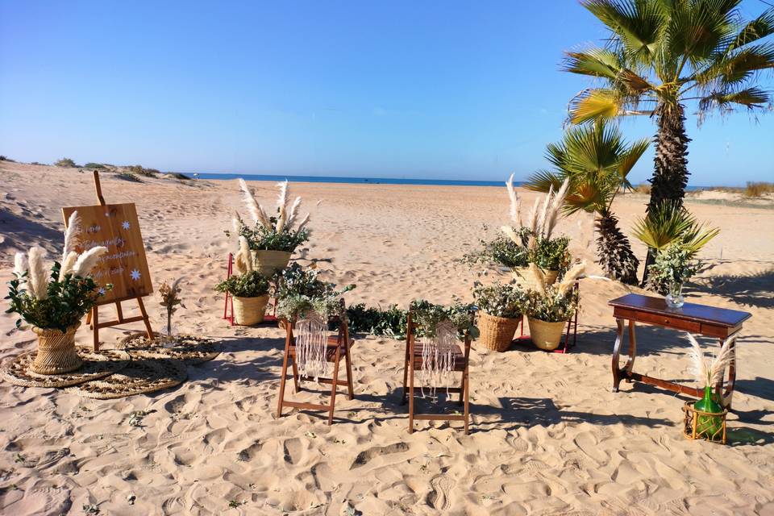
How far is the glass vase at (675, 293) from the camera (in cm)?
483.2
